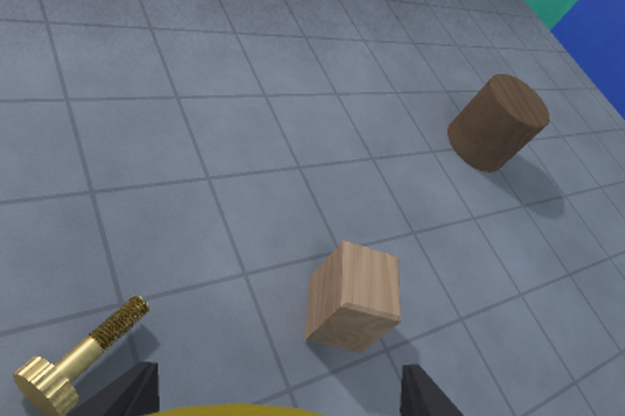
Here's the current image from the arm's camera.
The cylinder seen at (497, 122) is how far from the camera in cm?
31.3cm.

The block seen at (352, 298) is how far from the camera in cm?
19.3cm.

Pixel (86, 221) is how far from the camera in cm?
20.3cm.

